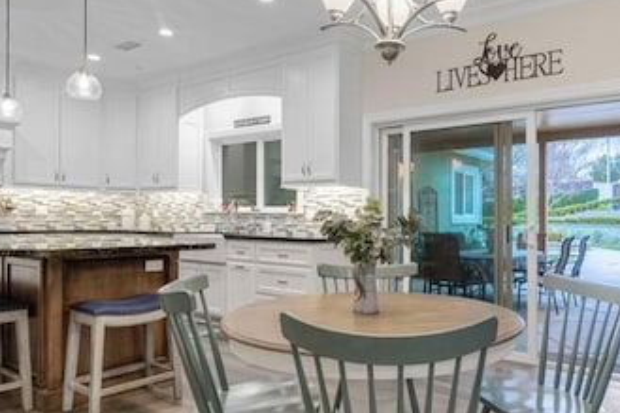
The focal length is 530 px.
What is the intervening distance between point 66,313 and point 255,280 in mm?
2035

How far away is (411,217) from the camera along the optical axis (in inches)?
85.1

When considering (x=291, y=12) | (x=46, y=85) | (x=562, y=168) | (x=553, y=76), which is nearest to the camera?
(x=553, y=76)

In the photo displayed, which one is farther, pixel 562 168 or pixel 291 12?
pixel 562 168

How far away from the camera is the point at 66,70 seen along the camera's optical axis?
6.69 meters

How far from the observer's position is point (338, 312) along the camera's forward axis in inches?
81.3

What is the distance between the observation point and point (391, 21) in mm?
2342

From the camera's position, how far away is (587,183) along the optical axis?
27.8ft

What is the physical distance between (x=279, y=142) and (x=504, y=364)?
355cm

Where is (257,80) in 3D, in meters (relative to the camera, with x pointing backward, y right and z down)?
(-5.77, -0.51, -1.32)

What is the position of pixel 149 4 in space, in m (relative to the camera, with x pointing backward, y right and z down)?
(-4.53, -1.23, -1.60)

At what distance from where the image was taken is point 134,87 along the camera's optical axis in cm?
720

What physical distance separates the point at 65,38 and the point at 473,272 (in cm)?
438

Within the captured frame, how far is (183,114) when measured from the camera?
6676mm

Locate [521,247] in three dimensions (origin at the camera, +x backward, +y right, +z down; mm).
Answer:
(-4033, 1689, 330)

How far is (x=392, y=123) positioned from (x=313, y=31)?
1.10 meters

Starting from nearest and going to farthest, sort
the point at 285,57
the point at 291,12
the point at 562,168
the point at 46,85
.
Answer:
the point at 291,12 < the point at 285,57 < the point at 46,85 < the point at 562,168

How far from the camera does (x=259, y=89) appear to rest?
18.9 feet

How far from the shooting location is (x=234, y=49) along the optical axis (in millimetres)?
5646

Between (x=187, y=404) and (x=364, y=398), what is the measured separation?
1066 millimetres

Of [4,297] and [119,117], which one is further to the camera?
[119,117]

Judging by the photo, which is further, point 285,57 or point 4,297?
point 285,57

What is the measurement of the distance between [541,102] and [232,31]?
2.84 meters
